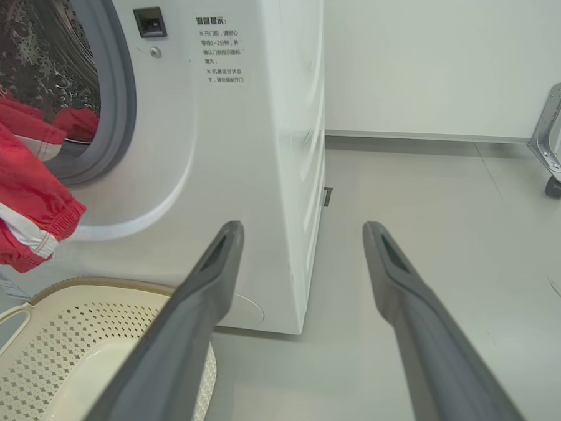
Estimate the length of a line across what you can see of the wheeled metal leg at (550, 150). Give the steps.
Actual size ~ 25.5 cm
Edge pixels: (546, 99), (554, 197)
Apparent size = sqrt((554 - 546)**2 + (197 - 99)**2) = 98 px
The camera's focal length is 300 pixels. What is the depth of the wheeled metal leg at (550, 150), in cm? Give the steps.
Depth = focal length * actual size / apparent size = 300 * 25.5 / 98 = 78.1 cm
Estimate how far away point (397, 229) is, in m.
0.712
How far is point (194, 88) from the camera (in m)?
0.249
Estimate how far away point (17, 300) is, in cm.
61.6
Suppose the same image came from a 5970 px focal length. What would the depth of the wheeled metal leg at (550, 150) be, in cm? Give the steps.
Depth = focal length * actual size / apparent size = 5970 * 25.5 / 98 = 1553.4 cm
